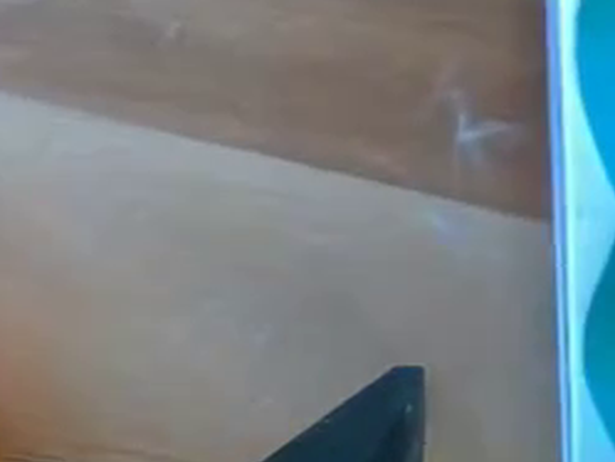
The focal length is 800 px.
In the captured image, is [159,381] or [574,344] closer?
[574,344]

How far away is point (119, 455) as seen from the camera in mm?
114

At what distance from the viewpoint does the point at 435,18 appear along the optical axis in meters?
0.09

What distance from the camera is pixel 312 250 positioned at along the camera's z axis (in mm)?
98

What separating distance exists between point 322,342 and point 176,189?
0.03m

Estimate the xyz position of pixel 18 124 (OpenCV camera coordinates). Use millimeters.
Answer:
(-31, -12, 100)

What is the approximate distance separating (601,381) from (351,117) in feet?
0.14

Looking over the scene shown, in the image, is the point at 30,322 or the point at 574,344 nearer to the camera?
the point at 574,344

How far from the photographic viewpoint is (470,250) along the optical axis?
9.4 cm

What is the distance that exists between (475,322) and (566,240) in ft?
0.06

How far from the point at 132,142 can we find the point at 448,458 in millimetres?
56

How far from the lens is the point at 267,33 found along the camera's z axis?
9.0 cm

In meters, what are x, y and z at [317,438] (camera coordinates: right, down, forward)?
(0.001, 0.021, 0.082)

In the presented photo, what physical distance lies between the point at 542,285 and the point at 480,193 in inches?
0.55

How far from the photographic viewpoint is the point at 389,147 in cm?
9.2

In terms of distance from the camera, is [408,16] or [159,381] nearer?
[408,16]

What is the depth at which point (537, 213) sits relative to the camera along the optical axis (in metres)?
0.09

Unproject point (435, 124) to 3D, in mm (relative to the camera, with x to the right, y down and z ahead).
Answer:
(15, -12, 90)

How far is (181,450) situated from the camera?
112 mm

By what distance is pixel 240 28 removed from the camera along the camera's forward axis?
91mm

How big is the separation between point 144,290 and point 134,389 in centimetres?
1.4
